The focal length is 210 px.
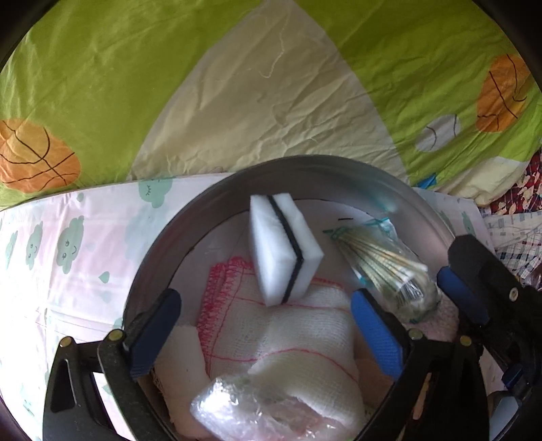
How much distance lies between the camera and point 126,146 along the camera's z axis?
15.4cm

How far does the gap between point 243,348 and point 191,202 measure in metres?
0.098

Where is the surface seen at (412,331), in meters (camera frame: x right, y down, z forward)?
(0.063, 0.042, 0.064)

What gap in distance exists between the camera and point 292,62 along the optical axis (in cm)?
11.1

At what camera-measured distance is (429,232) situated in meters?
0.158

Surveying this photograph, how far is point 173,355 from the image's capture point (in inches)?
3.84

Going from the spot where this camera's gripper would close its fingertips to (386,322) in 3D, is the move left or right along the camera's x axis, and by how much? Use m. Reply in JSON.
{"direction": "right", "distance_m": 0.053}

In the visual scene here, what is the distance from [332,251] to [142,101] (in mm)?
202

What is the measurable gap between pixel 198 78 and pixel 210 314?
0.168m

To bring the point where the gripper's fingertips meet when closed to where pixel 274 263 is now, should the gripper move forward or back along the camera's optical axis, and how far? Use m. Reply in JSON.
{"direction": "back", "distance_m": 0.029}

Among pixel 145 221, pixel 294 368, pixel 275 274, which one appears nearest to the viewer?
pixel 294 368

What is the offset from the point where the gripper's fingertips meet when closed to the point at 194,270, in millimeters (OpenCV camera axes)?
(-54, -5, 20)

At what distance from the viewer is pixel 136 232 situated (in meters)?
0.173

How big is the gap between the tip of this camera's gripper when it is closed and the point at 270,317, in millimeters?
23

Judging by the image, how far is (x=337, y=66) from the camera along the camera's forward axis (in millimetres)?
115

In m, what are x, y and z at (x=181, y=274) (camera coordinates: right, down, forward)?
(-0.062, 0.032, 0.144)

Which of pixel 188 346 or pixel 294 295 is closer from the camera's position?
pixel 188 346

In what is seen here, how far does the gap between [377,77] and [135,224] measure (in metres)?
0.261

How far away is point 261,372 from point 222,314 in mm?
60

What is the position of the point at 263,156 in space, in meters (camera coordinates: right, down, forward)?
(-0.002, -0.079, 0.208)

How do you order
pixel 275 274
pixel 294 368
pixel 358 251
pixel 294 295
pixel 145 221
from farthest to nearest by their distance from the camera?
pixel 145 221 > pixel 358 251 > pixel 294 295 > pixel 275 274 > pixel 294 368

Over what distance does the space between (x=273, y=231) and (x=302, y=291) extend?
0.152ft

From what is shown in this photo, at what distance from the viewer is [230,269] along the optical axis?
0.155 m

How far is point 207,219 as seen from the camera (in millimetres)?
142

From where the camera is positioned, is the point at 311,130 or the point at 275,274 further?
the point at 311,130

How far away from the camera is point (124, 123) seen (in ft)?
0.415

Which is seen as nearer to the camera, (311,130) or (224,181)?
(224,181)
